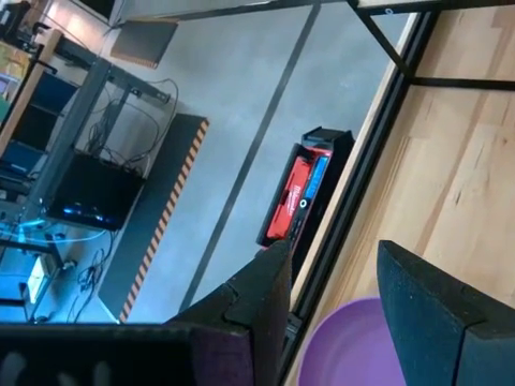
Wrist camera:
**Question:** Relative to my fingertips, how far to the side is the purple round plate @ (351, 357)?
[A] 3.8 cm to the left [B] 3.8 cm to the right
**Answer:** [B] 3.8 cm to the right

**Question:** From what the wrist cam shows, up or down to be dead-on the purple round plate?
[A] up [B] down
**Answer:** [B] down

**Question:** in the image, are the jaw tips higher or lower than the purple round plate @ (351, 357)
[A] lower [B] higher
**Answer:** [B] higher

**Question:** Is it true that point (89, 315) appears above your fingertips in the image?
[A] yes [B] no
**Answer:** [B] no

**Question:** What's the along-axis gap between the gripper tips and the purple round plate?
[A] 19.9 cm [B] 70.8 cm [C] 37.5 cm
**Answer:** [A] 19.9 cm

